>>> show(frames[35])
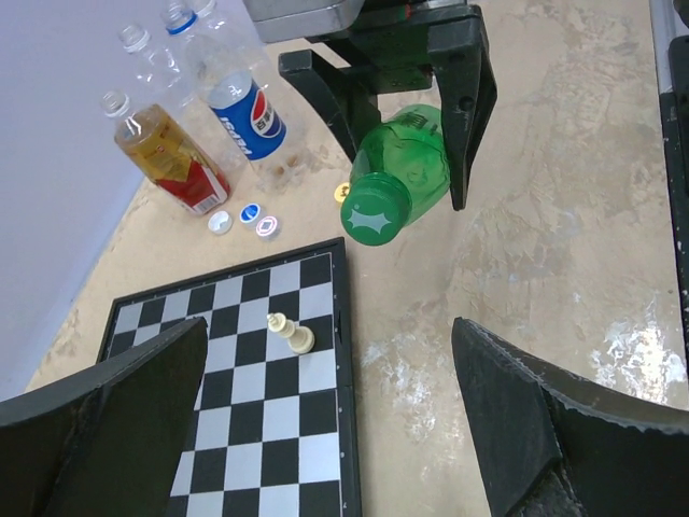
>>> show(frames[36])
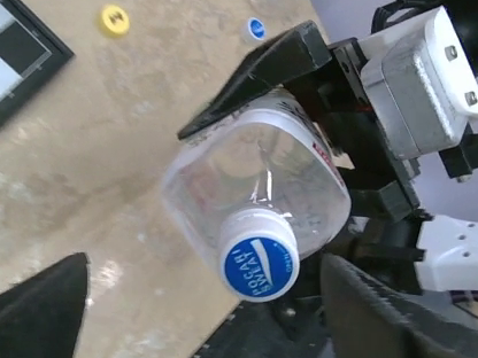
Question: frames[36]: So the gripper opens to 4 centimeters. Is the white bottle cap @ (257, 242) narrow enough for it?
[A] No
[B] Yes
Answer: [B] Yes

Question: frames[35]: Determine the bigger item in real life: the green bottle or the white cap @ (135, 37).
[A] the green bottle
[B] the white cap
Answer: [A] the green bottle

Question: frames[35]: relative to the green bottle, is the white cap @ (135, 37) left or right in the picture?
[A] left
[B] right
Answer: [A] left

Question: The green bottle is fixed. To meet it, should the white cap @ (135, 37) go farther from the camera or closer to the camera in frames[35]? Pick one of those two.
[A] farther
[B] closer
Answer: [B] closer

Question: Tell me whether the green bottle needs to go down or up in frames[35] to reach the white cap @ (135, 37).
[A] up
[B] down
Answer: [A] up

